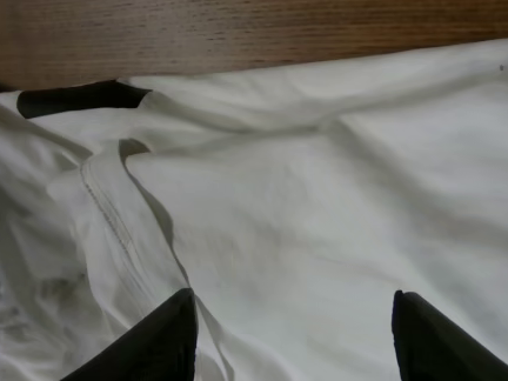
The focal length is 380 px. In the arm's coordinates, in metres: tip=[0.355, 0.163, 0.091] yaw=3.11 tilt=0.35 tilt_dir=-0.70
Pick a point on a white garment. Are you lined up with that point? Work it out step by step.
White garment: pixel (300, 188)
Spot straight below the gripper: (359, 200)
Gap right in the picture ≈ -0.030 m
Gap up in the picture ≈ 0.003 m
Picture right, in the arm's axes = (cos(yaw), sin(yaw)) = (cos(3.11), sin(3.11)) = (-1.000, 0.032)
Picture up, in the arm's axes = (-sin(yaw), cos(yaw)) = (-0.032, -1.000)
Move = gap right × picture right + gap up × picture up = -0.030 × (-1.000, 0.032) + 0.003 × (-0.032, -1.000) = (0.030, -0.004) m
Goal = tip + move = (0.355, 0.163) + (0.030, -0.004) = (0.385, 0.159) m
Length of the move = √(0.030² + (-0.004)²) = 0.030 m
Lined up (within 0.02 m)? 0.030 ≥ 0.02, so no
